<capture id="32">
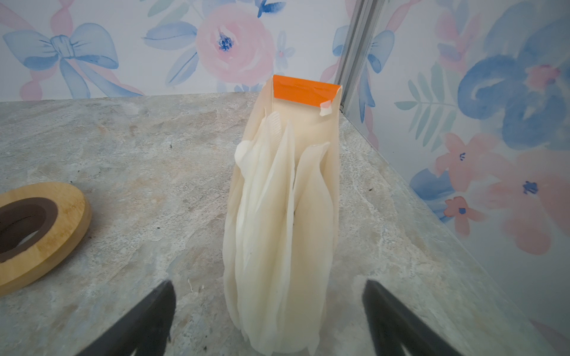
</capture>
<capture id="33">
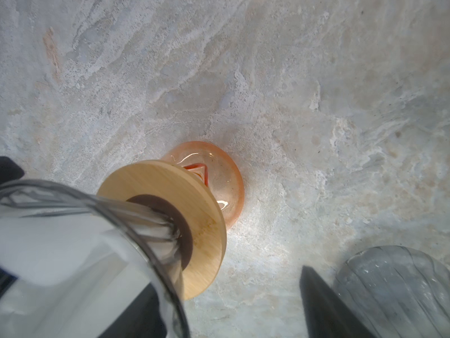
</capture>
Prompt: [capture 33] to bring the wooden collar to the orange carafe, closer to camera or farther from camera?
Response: farther

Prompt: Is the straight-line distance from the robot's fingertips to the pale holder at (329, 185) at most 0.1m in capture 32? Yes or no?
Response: yes

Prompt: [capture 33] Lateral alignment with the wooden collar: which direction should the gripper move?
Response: left

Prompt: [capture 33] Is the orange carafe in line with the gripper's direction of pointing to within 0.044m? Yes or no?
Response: yes

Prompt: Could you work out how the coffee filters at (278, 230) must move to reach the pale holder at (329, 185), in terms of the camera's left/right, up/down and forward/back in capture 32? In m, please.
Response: right by 0.030m, then up by 0.024m, then forward by 0.002m

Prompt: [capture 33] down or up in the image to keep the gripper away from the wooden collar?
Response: down

